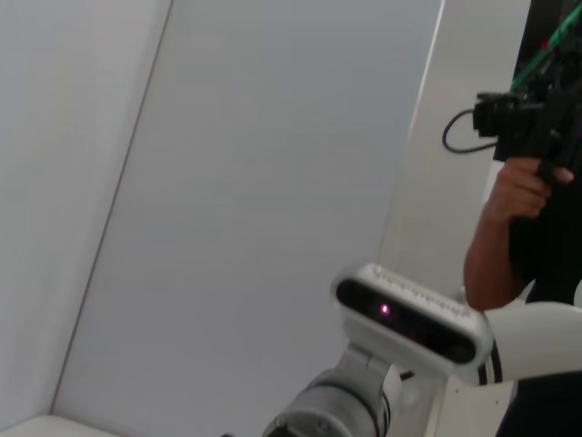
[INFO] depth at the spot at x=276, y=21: 81 centimetres.
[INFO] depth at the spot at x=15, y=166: 57 centimetres.
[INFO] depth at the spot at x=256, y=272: 77 centimetres.
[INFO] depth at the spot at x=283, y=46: 81 centimetres.
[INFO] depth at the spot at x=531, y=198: 67 centimetres.
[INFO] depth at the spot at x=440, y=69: 181 centimetres.
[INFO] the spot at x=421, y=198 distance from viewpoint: 179 centimetres.
